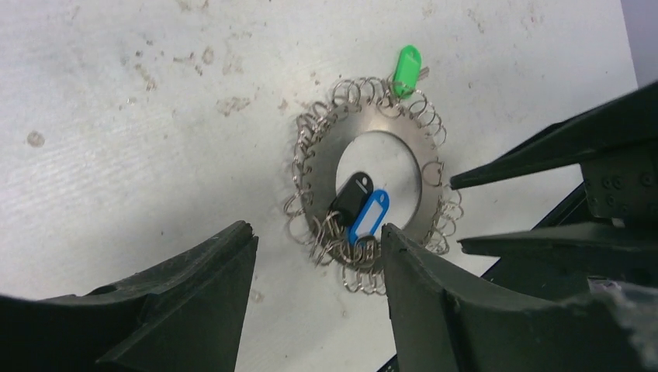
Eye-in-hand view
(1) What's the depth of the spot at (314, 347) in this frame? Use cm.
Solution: The depth is 24 centimeters.
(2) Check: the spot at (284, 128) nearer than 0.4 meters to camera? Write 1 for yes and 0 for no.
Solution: 1
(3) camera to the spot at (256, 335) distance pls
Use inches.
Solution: Its depth is about 9 inches.
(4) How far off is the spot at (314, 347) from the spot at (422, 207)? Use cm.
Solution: Approximately 14 centimeters.
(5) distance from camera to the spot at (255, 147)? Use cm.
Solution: 22 centimeters or so.
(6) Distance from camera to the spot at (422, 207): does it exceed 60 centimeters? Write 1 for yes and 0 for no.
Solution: 0
